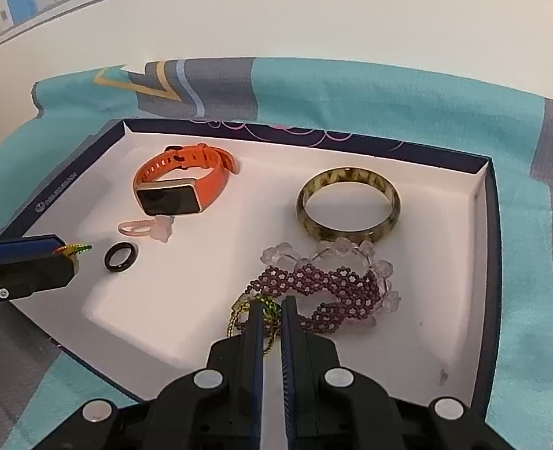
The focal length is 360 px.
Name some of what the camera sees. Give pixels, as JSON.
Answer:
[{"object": "thin gold chain", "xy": [242, 307]}, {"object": "beaded bracelet", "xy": [324, 292]}]

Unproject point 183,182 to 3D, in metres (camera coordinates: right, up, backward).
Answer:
(-0.058, 0.027, -0.215)

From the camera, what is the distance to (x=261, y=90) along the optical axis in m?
0.311

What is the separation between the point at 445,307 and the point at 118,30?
1.428 feet

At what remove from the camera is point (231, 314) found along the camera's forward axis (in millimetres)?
171

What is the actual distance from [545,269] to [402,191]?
103 mm

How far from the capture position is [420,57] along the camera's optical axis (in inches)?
9.67

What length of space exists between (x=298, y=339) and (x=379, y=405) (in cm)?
3.3

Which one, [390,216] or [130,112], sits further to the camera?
[130,112]

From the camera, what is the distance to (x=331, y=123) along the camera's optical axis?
29.9 cm

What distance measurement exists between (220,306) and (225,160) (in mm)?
110

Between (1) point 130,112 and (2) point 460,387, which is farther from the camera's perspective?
(1) point 130,112

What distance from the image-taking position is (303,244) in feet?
0.648

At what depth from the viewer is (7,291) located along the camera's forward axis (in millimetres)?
123

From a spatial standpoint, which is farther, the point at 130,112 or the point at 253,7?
the point at 130,112

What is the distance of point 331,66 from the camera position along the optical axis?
277 mm

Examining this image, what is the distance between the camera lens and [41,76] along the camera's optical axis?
0.478m

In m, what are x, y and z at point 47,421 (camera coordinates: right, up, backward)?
(-0.121, -0.105, -0.138)
